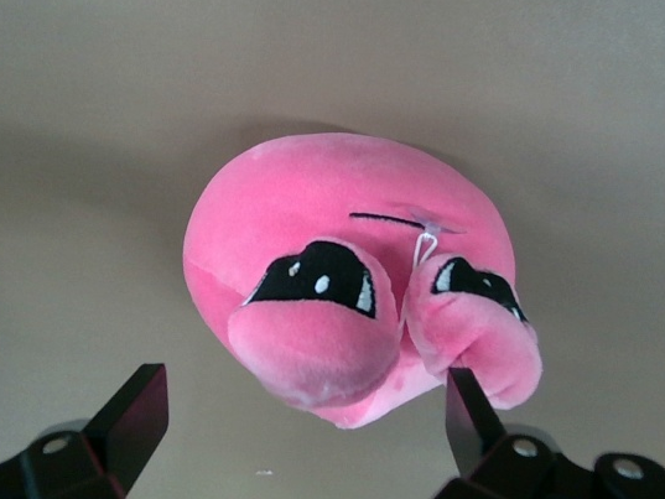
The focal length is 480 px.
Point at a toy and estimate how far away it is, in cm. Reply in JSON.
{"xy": [349, 264], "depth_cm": 17.0}
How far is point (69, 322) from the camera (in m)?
0.366
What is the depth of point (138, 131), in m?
0.311
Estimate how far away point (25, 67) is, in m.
0.295
